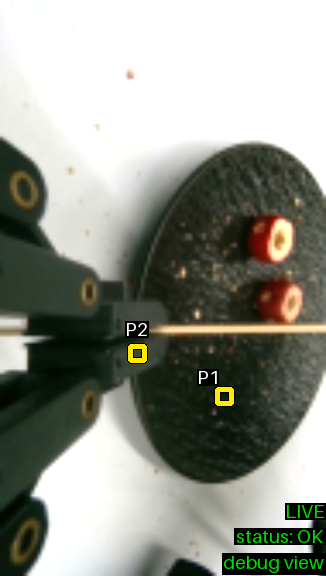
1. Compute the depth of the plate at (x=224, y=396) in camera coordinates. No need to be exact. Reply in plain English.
Maybe 8 in.
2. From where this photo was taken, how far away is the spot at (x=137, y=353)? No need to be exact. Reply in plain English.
I'd say 3 in.
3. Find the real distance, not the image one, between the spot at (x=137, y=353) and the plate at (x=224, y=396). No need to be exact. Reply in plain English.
Roughly 5 in in a straight line.
